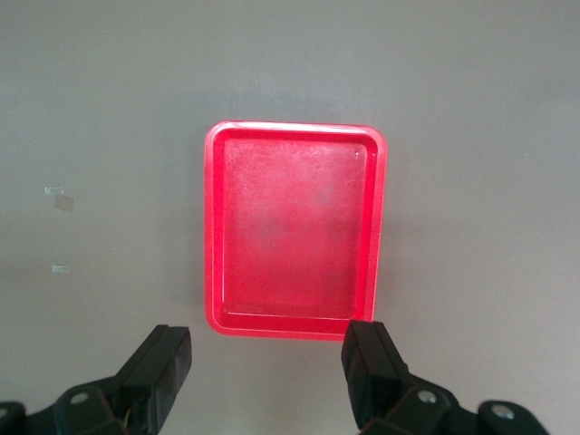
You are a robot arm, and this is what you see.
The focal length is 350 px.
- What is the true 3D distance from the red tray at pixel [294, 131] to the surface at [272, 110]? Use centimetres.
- About 5.1 cm.
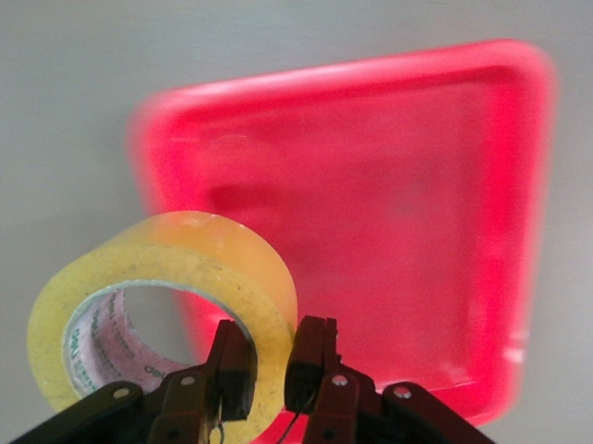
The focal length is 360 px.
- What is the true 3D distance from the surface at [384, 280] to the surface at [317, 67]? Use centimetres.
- About 18.0 cm.
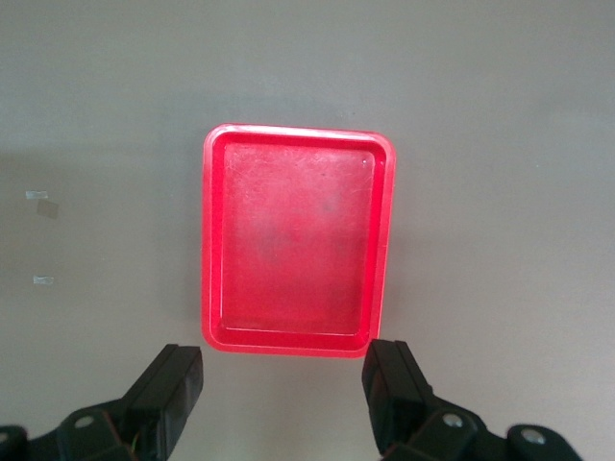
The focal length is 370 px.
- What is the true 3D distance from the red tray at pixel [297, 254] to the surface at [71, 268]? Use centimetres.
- About 34.7 cm.
